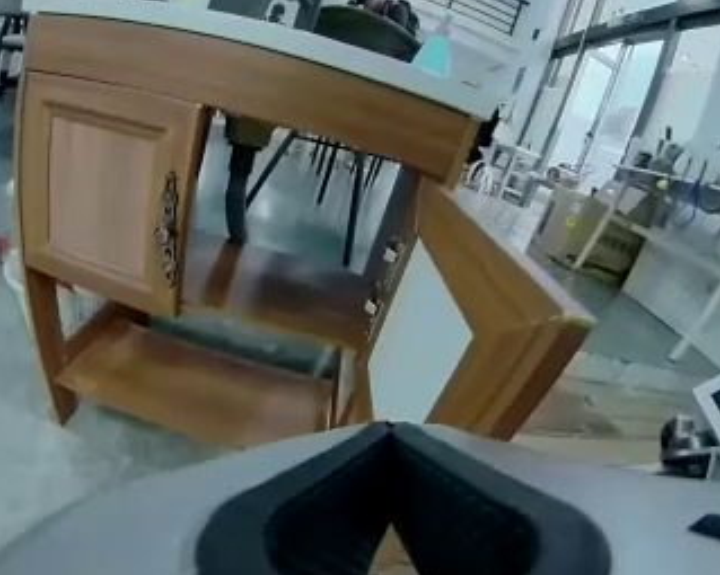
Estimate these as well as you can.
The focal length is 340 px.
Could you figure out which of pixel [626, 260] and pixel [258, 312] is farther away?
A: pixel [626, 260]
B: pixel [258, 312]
A
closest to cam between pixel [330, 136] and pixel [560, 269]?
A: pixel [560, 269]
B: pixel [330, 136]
B
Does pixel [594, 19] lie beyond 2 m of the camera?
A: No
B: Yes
B
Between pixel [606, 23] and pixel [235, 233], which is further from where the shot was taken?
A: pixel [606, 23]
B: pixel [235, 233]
A
